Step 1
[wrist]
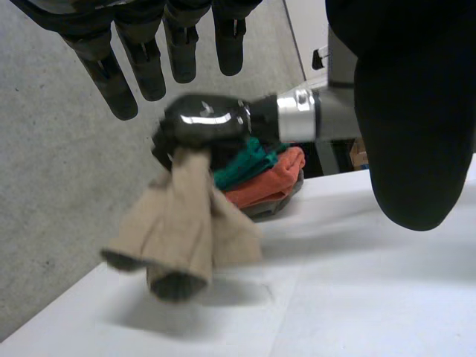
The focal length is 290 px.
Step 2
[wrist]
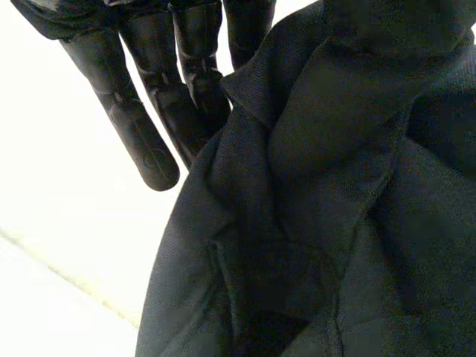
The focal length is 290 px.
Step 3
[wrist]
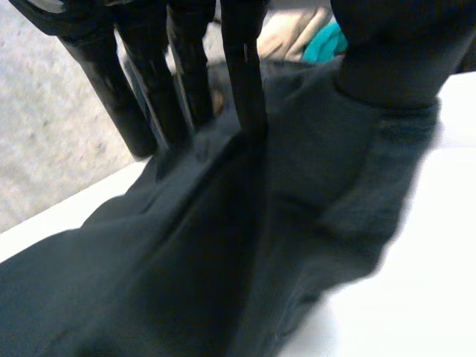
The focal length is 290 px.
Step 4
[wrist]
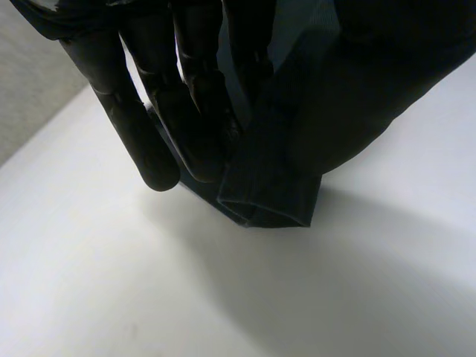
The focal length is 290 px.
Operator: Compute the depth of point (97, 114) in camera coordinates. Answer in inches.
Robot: 16.7 inches
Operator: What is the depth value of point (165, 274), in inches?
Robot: 6.6 inches
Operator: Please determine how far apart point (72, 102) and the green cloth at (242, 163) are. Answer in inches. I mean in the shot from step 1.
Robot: 19.3 inches
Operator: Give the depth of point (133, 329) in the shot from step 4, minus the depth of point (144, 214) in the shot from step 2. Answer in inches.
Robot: -14.8 inches
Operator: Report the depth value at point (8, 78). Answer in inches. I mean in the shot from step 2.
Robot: 18.1 inches
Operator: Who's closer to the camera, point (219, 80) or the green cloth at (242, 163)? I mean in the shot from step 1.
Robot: the green cloth at (242, 163)
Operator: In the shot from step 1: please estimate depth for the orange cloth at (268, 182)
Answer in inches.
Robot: 23.2 inches
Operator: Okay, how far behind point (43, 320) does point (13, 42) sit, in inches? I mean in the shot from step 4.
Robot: 13.1 inches
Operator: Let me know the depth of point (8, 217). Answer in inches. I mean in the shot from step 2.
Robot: 18.8 inches
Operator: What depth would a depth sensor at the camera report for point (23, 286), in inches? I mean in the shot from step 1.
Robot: 23.4 inches
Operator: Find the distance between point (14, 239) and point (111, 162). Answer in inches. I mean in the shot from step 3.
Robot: 10.5 inches
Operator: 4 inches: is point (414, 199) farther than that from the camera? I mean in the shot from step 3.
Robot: yep
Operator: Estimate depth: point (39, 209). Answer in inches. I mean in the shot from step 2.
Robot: 19.2 inches
